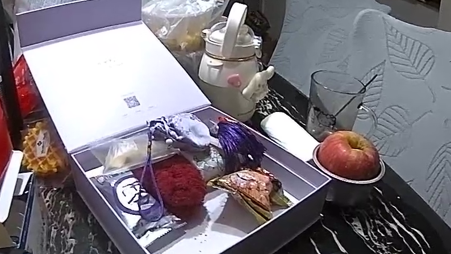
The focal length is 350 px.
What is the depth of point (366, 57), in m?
0.623
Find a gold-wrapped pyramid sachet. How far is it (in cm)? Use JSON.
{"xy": [247, 188], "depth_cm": 37.1}
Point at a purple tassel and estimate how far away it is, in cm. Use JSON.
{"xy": [237, 144], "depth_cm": 41.3}
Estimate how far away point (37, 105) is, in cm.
48.8
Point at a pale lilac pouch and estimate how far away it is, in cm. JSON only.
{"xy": [189, 129], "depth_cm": 41.2}
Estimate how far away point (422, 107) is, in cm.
52.3
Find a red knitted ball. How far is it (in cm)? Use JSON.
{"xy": [180, 186], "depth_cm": 37.1}
